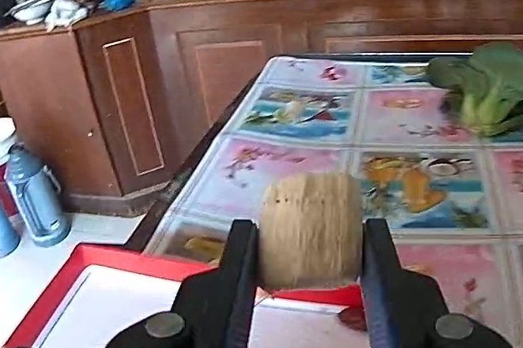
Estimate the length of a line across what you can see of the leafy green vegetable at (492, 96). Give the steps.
Actual size ≈ 10.0 cm
Edge pixels: (479, 46), (502, 133)
Size in the image = √((502 − 479)² + (133 − 46)²) = 90 px
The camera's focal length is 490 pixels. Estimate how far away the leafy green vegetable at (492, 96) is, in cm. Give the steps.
Distance from the camera = focal length × actual size ÷ size in the image = 490 × 10.0 ÷ 90 = 54.4 cm
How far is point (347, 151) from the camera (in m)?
0.53
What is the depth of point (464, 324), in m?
0.08
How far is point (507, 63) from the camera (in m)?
0.51
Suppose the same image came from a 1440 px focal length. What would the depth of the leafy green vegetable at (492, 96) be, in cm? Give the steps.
Distance from the camera = focal length × actual size ÷ size in the image = 1440 × 10.0 ÷ 90 = 160.0 cm
